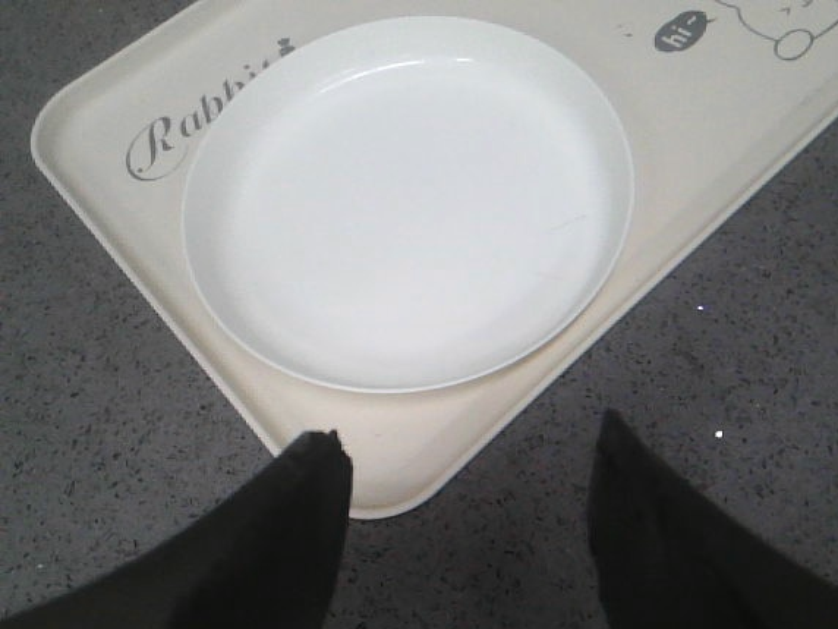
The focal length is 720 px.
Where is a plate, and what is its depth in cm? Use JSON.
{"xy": [408, 198], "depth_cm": 31.1}
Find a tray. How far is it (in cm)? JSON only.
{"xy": [721, 87], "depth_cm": 32.5}
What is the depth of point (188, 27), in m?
0.366
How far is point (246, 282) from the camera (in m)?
0.296
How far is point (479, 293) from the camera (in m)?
0.287
